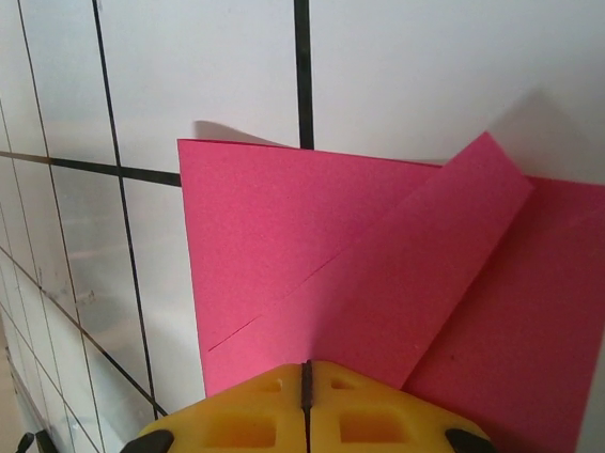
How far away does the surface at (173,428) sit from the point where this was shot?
Estimated at 6.4 centimetres.

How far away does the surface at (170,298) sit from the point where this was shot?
Estimated at 14.6 centimetres.

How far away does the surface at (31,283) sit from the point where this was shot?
Estimated at 34.4 centimetres.

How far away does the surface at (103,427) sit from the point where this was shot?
Estimated at 26.3 centimetres.

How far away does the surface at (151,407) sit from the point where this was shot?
Estimated at 18.5 centimetres.

